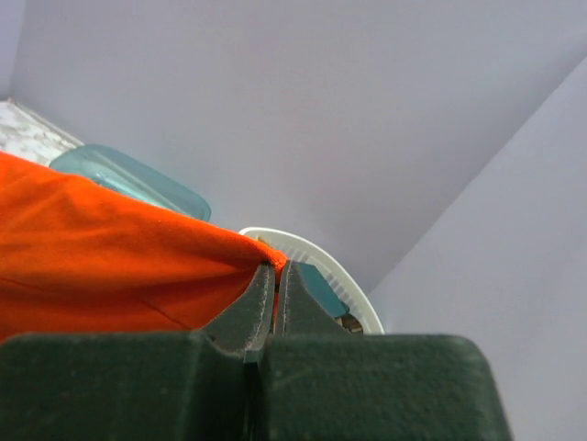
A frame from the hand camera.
Seen from the camera, point (303, 323) lies at a depth of 85 millimeters.
Measured in 3D, the distance from point (535, 162) to point (303, 323) is 795 millimeters.
From the lens, point (304, 53) is about 838 millimeters away.
The camera is separated from point (283, 189) by 983 millimeters.
